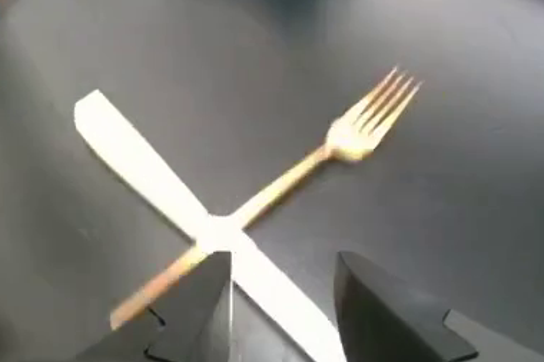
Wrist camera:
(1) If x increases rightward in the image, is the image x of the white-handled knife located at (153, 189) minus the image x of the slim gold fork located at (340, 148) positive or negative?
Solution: negative
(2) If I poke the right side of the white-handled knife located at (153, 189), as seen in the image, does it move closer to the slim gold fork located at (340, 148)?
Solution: no
